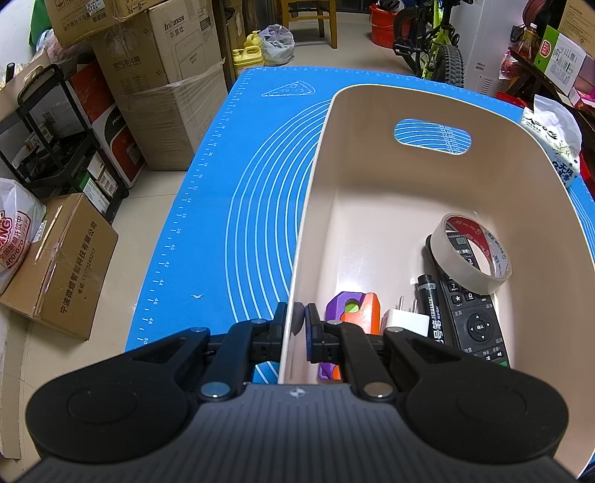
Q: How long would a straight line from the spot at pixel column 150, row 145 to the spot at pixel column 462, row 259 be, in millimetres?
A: around 1027 millimetres
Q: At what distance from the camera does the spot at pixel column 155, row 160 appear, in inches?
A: around 37.0 inches
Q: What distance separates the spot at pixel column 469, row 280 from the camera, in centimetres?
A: around 20.2 centimetres
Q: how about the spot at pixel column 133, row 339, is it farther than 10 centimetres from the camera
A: yep
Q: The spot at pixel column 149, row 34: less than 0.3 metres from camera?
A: nope
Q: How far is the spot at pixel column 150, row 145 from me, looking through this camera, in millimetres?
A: around 870 millimetres
